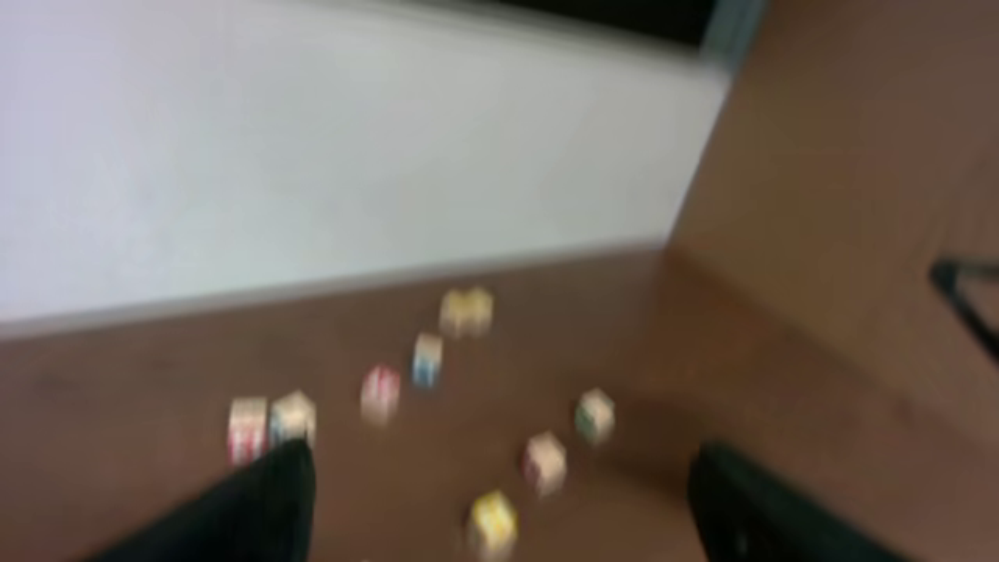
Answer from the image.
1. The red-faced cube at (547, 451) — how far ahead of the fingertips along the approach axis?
about 31.1 cm
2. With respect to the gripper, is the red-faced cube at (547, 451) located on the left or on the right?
right
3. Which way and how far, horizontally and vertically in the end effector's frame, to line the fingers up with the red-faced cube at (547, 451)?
right 4.3 cm / down 30.5 cm
